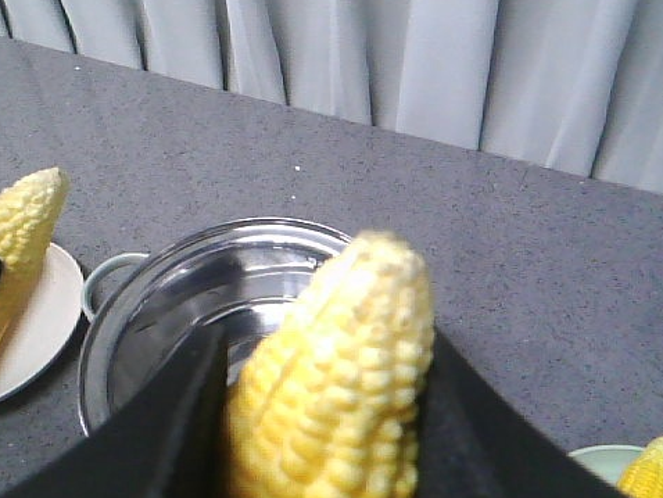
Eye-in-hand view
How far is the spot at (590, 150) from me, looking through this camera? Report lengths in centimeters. Looks like 71.3 cm.
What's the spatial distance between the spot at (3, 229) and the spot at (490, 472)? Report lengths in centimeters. 24.5 cm
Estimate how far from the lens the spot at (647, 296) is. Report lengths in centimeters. Maybe 61.6 cm.
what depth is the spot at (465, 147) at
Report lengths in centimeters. It's roughly 76.8 cm from the lens.
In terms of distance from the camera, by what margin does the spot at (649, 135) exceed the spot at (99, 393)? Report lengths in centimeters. 23.9 cm.
